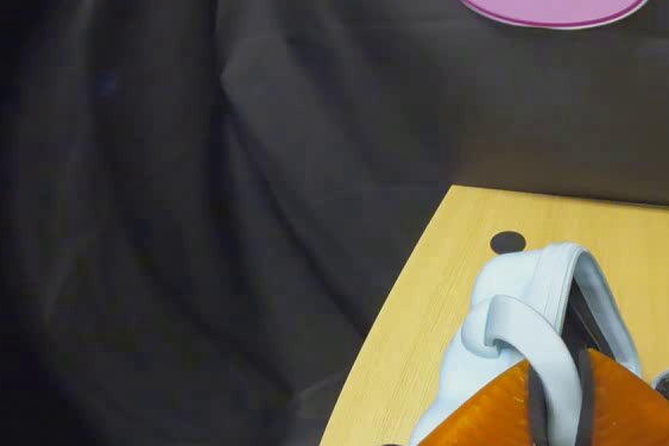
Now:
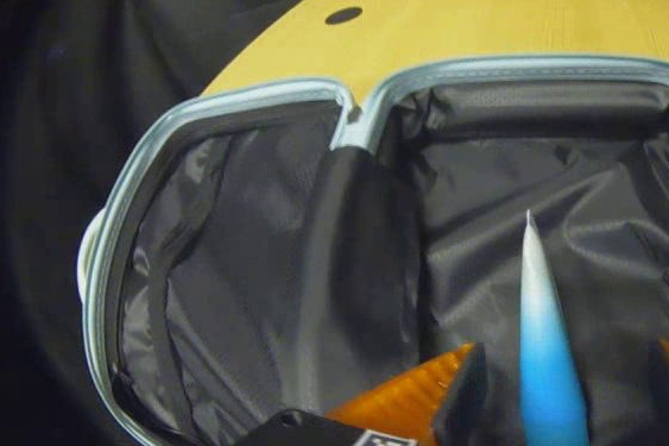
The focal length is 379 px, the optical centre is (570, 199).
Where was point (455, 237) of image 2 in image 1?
out of view
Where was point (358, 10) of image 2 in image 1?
[519, 237]
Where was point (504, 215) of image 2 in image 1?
out of view
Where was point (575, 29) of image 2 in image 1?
out of view
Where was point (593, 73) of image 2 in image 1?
out of view
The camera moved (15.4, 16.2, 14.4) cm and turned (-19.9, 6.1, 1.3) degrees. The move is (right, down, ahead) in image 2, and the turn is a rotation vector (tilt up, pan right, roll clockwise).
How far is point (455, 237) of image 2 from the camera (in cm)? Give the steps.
Same point in image 1: out of view, so can't triangulate
Estimated depth ≈ 22.2 cm
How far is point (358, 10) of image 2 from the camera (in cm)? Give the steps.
Same point in image 1: (519, 237)
Lens distortion: too large to triangulate
Estimated depth ≈ 41.0 cm
